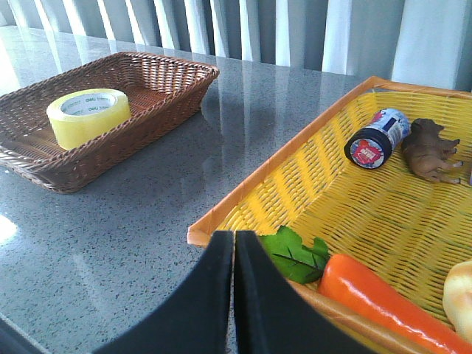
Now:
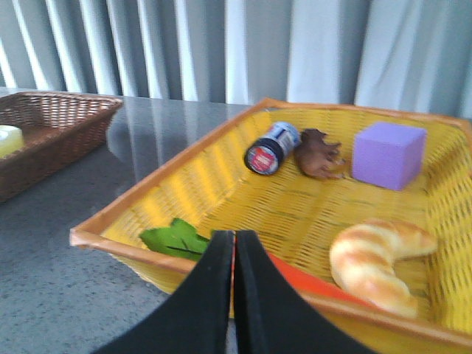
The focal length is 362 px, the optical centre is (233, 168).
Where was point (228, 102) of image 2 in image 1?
[324, 70]
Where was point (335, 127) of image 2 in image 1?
[453, 118]
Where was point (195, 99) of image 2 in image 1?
[288, 64]
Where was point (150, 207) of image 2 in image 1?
[254, 204]
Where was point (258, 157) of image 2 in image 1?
[362, 150]
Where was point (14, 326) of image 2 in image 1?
[130, 297]
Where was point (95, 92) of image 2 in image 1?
[188, 49]
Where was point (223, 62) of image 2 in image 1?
[323, 25]
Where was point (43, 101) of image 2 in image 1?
[144, 62]
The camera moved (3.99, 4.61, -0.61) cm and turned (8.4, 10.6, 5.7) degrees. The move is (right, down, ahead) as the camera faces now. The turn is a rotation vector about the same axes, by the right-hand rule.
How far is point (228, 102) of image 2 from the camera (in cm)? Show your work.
Same point in image 1: (324, 70)
Lens distortion: small
Without the rotation = (324, 70) rotated by (-8.4, -10.6, -5.7) degrees = (247, 122)
Shift in y = 122 - 102 = 20 px
Pixels from centre = 122 - 168 = -46 px
Depth = (focal length · move down - pixels from centre · move ahead) / shift = (362 · 4.61 - (-46) · (-0.61)) / 20 = (1668.82 - 28.06) / 20 = 1640.76 / 20 = 82.0 cm
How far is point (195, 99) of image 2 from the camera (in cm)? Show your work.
Same point in image 1: (288, 64)
Lens distortion: small
Without the rotation = (288, 64) rotated by (-8.4, -10.6, -5.7) degrees = (212, 119)
Shift in y = 119 - 99 = 20 px
Pixels from centre = 119 - 168 = -49 px
Depth = (focal length · move down - pixels from centre · move ahead) / shift = (362 · 4.61 - (-49) · (-0.61)) / 20 = (1668.82 - 29.89) / 20 = 1638.93 / 20 = 81.9 cm
